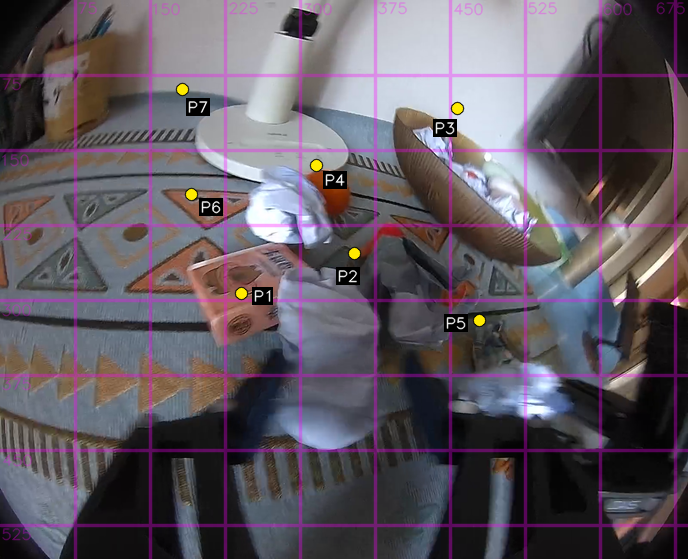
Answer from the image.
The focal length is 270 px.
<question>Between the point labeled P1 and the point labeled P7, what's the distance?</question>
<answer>roughly 31.2 cm</answer>
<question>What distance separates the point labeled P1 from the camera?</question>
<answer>The camera is 10.6 cm from the point labeled P1.</answer>
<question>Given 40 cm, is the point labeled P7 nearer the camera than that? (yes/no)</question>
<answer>yes</answer>
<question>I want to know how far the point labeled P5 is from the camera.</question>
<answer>About 20.6 cm.</answer>
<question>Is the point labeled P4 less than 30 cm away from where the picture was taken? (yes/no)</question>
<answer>yes</answer>
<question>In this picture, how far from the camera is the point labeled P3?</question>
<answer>Somewhere near 32.4 cm.</answer>
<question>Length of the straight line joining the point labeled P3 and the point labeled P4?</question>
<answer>Straight line: 30.0 cm.</answer>
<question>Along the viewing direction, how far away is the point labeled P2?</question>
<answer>18.8 cm or so.</answer>
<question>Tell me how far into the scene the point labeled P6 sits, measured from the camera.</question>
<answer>Roughly 16.0 cm.</answer>
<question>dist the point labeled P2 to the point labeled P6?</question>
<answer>Straight line: 12.7 cm.</answer>
